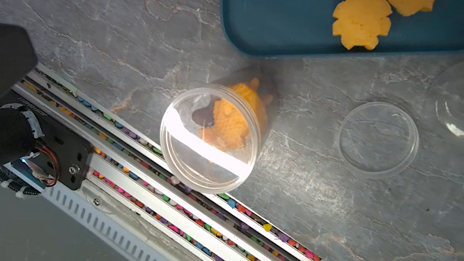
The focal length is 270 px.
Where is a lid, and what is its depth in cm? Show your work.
Location: (379, 132)
Edge pixels: (353, 109), (403, 169)
Apparent span = sqrt((403 - 353)^2 + (169 - 109)^2) = 78 px
Real span ≈ 6.9 cm
Depth = focal length * real span / apparent span = 270 * 6.9 / 78 = 23.9 cm
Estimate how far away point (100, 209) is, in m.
0.368
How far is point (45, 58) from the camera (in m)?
0.332
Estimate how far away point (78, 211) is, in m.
0.380
